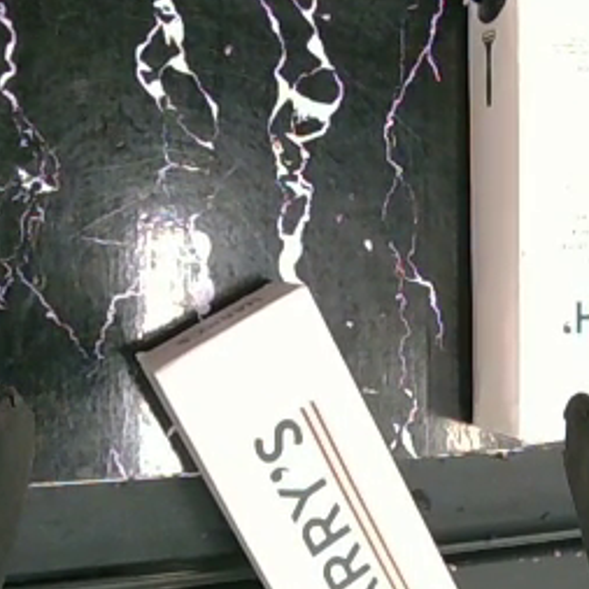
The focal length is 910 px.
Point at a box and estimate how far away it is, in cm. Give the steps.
Pixel: (261, 401)
Edge pixels: (257, 571), (407, 490)
Size in the image = √((407 − 257)² + (571 − 490)²) = 170 px
Actual size ≈ 5.7 cm
Distance from the camera = focal length × actual size / size in the image = 910 × 5.7 / 170 = 30.5 cm
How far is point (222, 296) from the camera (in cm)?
31.8
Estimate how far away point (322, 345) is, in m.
0.296
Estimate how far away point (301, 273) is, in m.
0.328
